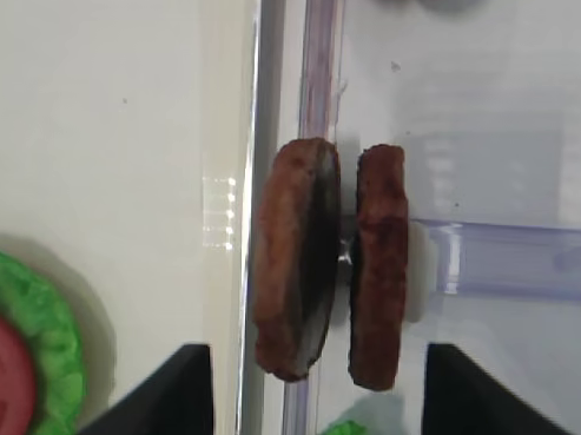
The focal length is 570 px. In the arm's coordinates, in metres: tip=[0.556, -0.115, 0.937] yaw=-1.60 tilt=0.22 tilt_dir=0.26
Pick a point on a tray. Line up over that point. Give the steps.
Tray: at (97, 122)
Going straight down, the gripper lands at: (334, 276)
Offset right in the picture ≈ -0.110 m
Offset up in the picture ≈ 0.065 m
Picture right, in the arm's axes = (cos(yaw), sin(yaw)) = (cos(-1.60), sin(-1.60)) = (-0.029, -1.000)
Picture up, in the arm's axes = (-sin(yaw), cos(yaw)) = (1.000, -0.029)
Move = offset right * picture right + offset up * picture up = -0.110 * (-0.029, -1.000) + 0.065 * (1.000, -0.029) = (0.068, 0.108) m
New position = tip + move = (0.556, -0.115) + (0.068, 0.108) = (0.624, -0.007) m
Length of the move = sqrt(0.068^2 + 0.108^2) = 0.128 m
Lined up already (within 0.02 m)? 0.128 >= 0.02, so no
